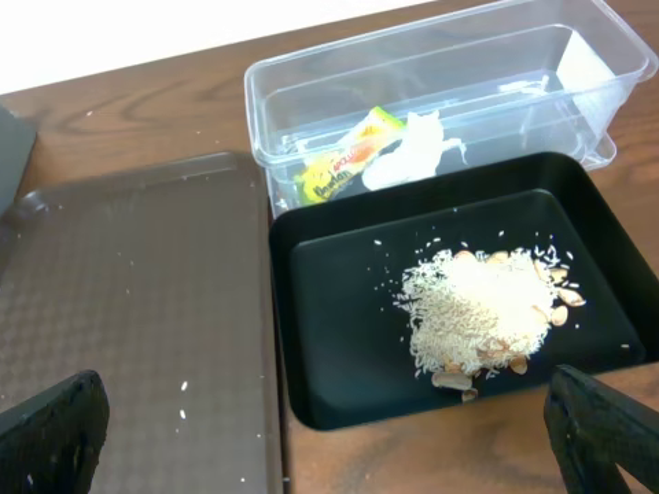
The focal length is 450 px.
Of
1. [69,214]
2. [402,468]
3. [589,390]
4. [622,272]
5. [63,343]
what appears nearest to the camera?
[589,390]

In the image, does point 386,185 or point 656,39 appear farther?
point 656,39

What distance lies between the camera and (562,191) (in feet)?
1.306

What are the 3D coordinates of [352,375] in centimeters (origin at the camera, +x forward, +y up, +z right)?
(35.1, -10.1, 1.8)

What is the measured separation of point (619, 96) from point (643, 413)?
1.193ft

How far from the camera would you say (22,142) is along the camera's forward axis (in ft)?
1.773

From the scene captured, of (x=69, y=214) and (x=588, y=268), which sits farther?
(x=69, y=214)

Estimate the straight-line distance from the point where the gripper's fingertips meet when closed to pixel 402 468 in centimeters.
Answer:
25.8

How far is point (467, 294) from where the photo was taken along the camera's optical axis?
1.205 ft

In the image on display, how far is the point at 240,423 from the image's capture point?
342mm

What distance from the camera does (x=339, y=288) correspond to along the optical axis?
0.391m

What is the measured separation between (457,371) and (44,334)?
369mm

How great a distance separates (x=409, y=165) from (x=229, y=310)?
8.27 inches

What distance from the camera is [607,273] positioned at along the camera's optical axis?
14.13 inches

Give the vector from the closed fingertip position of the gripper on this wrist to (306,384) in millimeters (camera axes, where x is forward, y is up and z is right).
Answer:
(255, -74, -15)

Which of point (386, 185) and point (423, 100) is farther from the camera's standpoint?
point (423, 100)

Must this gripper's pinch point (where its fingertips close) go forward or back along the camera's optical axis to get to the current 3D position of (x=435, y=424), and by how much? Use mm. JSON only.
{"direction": "forward", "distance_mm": 232}

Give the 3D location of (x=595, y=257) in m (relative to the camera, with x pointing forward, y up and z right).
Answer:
(0.370, -0.008, 0.218)

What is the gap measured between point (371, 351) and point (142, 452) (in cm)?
19.5

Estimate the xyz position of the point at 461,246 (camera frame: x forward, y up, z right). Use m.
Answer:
(0.395, 0.001, 0.116)

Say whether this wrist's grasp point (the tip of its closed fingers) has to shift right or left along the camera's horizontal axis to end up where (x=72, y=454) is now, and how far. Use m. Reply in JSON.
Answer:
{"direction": "left", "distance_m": 0.047}

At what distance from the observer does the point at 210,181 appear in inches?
18.87

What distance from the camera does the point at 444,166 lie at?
1.358ft

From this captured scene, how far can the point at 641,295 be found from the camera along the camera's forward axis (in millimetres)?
330

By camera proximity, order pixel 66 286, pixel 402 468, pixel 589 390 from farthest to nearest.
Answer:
pixel 66 286, pixel 402 468, pixel 589 390

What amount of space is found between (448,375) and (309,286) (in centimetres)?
13.7

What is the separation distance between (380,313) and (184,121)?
0.347 meters
